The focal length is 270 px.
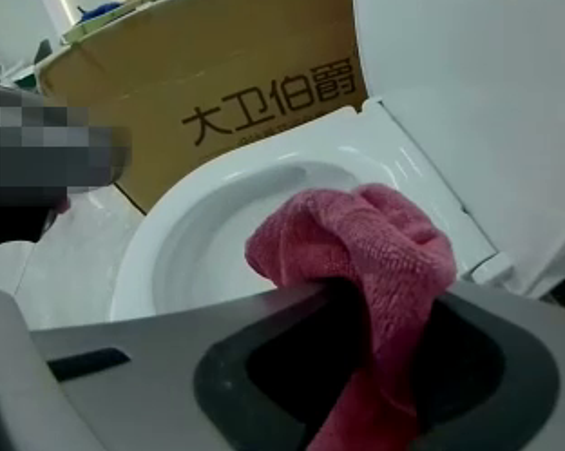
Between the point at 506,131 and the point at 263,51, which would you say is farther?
the point at 263,51

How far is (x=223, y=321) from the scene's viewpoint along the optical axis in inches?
3.22

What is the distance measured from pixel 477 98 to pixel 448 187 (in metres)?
0.120

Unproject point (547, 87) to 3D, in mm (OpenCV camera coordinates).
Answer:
(123, -59, 77)

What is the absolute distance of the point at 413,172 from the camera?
277 millimetres

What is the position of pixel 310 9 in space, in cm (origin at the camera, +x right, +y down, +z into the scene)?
(2.3, -34.7, 36.4)

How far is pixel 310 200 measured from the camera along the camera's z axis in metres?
0.111

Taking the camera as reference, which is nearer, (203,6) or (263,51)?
(203,6)

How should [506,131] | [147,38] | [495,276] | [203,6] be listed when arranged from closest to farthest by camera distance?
[506,131] < [495,276] < [203,6] < [147,38]

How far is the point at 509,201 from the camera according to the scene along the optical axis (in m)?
0.149

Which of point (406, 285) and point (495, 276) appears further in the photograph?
point (495, 276)

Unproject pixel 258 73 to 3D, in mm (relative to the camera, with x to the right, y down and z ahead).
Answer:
(-57, -263, 452)

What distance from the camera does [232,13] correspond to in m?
0.366

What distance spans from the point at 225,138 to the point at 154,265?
0.924 feet

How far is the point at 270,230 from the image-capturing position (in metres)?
0.130

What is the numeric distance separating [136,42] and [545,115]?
543 millimetres

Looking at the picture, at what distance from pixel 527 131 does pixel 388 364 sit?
13.9 cm

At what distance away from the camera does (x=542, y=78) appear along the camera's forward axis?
7.8 cm

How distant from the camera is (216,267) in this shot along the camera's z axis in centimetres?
48.0

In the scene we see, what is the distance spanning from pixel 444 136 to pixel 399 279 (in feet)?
0.641

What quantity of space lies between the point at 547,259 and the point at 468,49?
154 mm

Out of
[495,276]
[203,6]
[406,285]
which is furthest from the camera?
[203,6]

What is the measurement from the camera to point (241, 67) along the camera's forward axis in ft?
1.452
